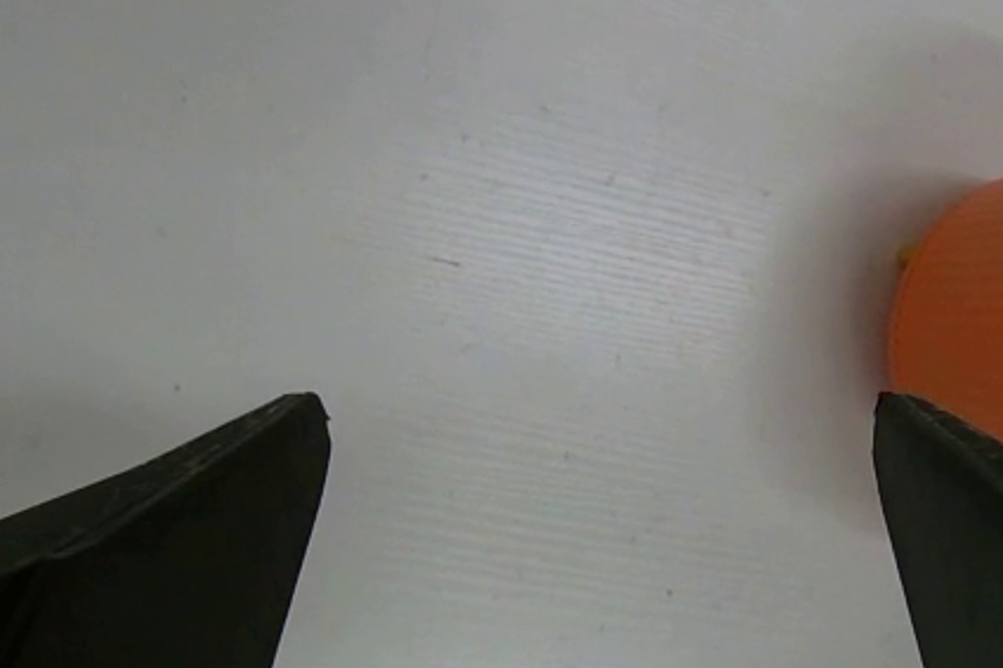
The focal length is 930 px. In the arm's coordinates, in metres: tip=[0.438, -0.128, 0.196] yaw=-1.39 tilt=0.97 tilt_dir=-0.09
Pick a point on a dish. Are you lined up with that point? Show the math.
Dish: pixel (999, 298)
Going straight down, the gripper lands at: (424, 377)
Error right in the picture ≈ 0.179 m
Error up in the picture ≈ 0.024 m
Picture right, in the arm's axes = (cos(yaw), sin(yaw)) = (cos(-1.39), sin(-1.39)) = (0.180, -0.984)
Picture up, in the arm's axes = (-sin(yaw), cos(yaw)) = (0.984, 0.180)
Move = error right * picture right + error up * picture up = 0.179 * (0.180, -0.984) + 0.024 * (0.984, 0.180) = (0.056, -0.172) m
Goal = tip + move = (0.438, -0.128) + (0.056, -0.172) = (0.494, -0.300) m
Length of the move = sqrt(0.056^2 + (-0.172)^2) = 0.181 m
Lined up (within 0.02 m)? 0.181 >= 0.02, so no
